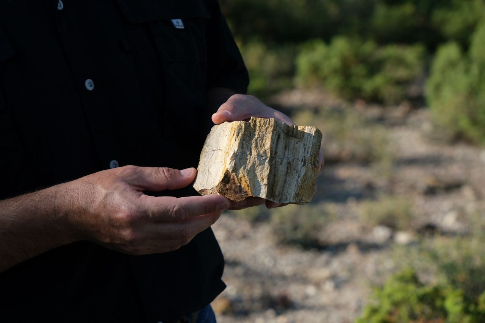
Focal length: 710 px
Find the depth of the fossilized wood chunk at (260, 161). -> around 71.7 cm
